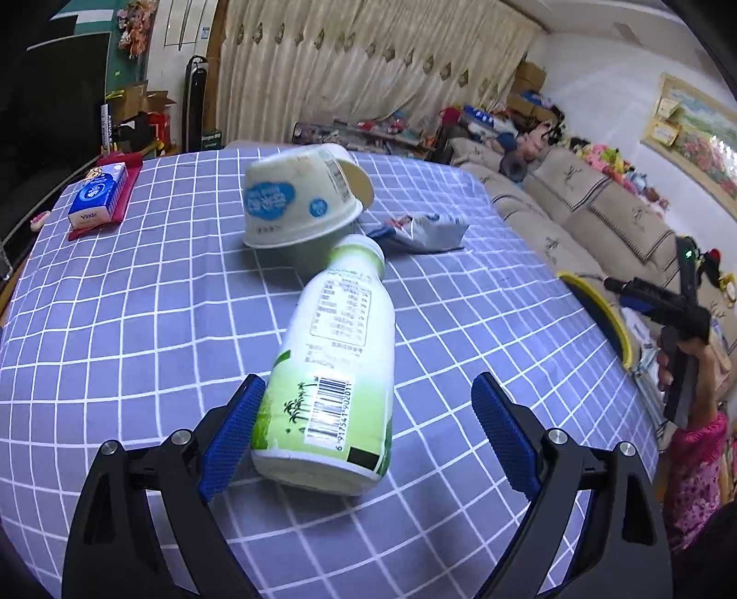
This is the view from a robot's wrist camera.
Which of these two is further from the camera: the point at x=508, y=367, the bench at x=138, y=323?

point at x=508, y=367

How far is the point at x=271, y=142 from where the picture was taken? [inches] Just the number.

87.2

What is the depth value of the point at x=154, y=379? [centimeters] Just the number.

11.5

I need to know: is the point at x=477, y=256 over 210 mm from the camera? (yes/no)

yes

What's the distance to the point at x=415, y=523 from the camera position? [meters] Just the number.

0.102

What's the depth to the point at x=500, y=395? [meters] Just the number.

0.088

